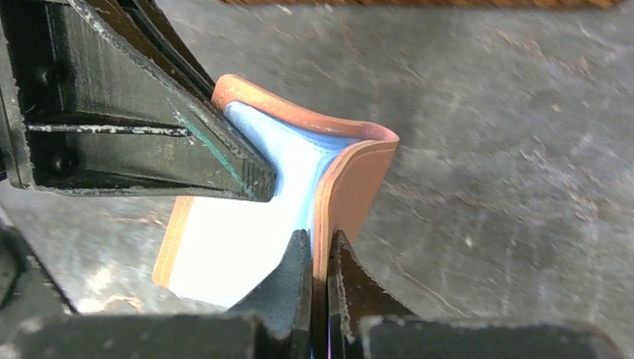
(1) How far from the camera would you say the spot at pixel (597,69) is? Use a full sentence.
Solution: The estimated depth of the spot at pixel (597,69) from the camera is 7.4 in.
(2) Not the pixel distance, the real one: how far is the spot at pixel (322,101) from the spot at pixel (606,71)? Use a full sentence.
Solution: Measured point to point, the spot at pixel (322,101) and the spot at pixel (606,71) are 5.7 in apart.
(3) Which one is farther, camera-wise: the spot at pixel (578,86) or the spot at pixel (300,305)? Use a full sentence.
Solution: Of the spot at pixel (578,86) and the spot at pixel (300,305), the more distant from the viewpoint is the spot at pixel (578,86).
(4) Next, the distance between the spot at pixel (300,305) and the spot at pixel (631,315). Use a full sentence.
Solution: The spot at pixel (631,315) lies at a distance from the spot at pixel (300,305) of about 6.4 in.
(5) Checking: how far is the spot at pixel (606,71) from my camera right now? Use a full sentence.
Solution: The spot at pixel (606,71) is at a depth of 7.4 in.
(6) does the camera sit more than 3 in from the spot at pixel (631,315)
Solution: Yes
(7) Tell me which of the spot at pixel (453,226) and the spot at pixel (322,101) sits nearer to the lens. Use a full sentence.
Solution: Out of the spot at pixel (453,226) and the spot at pixel (322,101), closest to the camera is the spot at pixel (453,226).
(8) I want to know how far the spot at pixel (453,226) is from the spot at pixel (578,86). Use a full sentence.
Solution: The vector from the spot at pixel (453,226) to the spot at pixel (578,86) has a length of 3.4 in.
